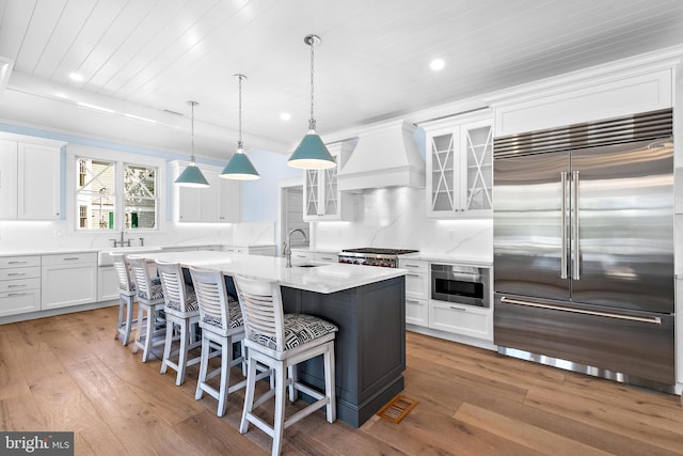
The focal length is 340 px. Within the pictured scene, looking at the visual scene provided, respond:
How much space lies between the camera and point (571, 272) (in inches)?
114

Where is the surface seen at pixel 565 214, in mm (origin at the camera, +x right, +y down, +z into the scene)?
(1935, -120, 2932)

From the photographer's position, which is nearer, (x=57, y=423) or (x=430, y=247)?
(x=57, y=423)

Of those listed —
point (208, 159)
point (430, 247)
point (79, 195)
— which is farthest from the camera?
point (208, 159)

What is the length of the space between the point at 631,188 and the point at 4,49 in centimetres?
521

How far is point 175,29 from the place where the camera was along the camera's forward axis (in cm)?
255

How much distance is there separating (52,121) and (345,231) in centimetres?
439

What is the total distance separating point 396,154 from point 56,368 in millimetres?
3999

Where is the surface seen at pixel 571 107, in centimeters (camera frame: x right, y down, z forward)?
(198, -104, 292)

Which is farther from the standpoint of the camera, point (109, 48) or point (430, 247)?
point (430, 247)

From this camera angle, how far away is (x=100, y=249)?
17.0ft

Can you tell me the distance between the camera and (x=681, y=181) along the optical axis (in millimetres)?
2967

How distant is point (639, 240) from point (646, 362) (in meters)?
0.94

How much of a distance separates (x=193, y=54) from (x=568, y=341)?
408 cm

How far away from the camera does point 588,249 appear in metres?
2.83

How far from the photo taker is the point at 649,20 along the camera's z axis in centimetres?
241

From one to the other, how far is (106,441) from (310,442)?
1.20 metres

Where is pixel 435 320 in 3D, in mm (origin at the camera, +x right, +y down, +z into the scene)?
(1059, 1041, 3799)

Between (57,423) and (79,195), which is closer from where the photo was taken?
(57,423)

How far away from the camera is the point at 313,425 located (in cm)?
215

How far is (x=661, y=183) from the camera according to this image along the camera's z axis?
2.57 metres

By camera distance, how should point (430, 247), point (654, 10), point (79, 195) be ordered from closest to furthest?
1. point (654, 10)
2. point (430, 247)
3. point (79, 195)

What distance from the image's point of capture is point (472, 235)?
4.11 m
